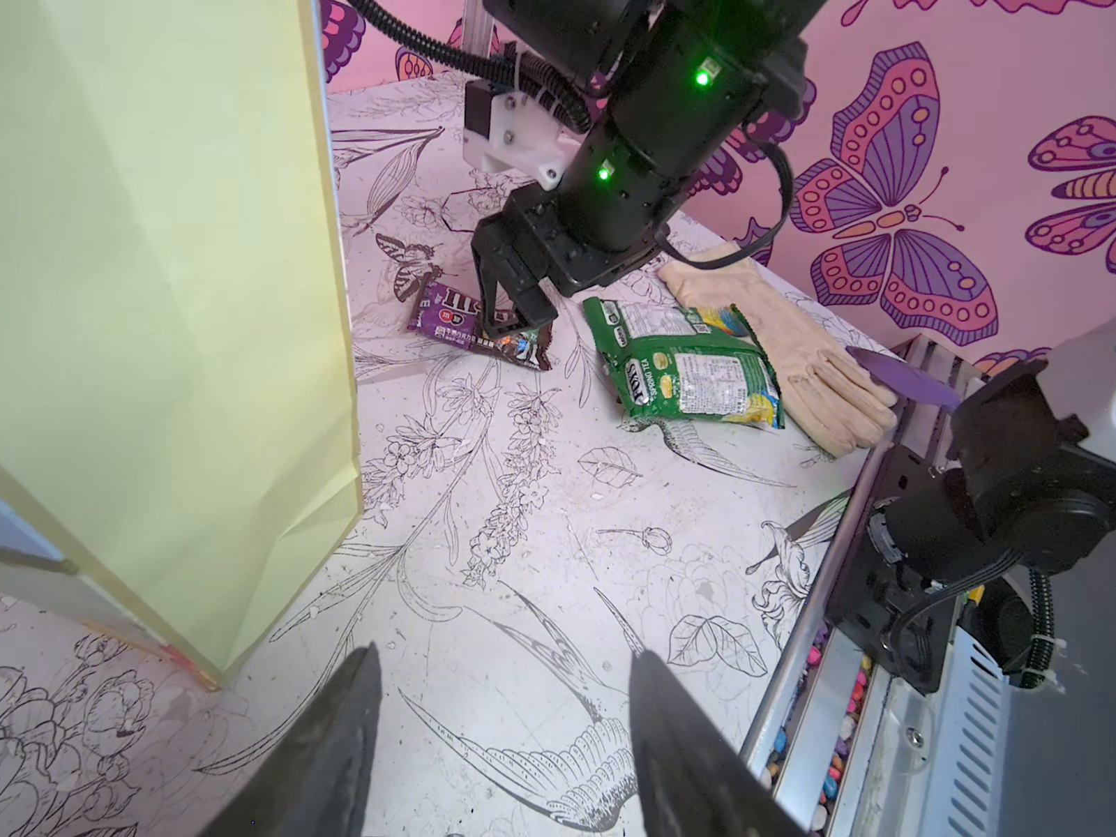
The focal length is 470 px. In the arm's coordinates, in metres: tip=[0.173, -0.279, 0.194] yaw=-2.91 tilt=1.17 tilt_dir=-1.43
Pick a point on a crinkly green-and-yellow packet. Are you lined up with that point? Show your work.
Crinkly green-and-yellow packet: pixel (684, 370)
Where the gripper would land if lowered vertically: (431, 763)
Gap right in the image ~ 0.179 m
Gap up in the image ~ 0.244 m
Image right, in the arm's axes = (cos(yaw), sin(yaw)) = (cos(-2.91), sin(-2.91)) = (-0.973, -0.230)
Image up, in the arm's axes = (-sin(yaw), cos(yaw)) = (0.230, -0.973)
Move = gap right * image right + gap up * image up = 0.179 * (-0.973, -0.230) + 0.244 * (0.230, -0.973) = (-0.118, -0.279) m
Goal = tip + move = (0.173, -0.279) + (-0.118, -0.279) = (0.055, -0.558) m
Distance to move = sqrt((-0.118)**2 + (-0.279)**2) = 0.303 m
Lined up (within 0.02 m)? 0.303 >= 0.02, so no
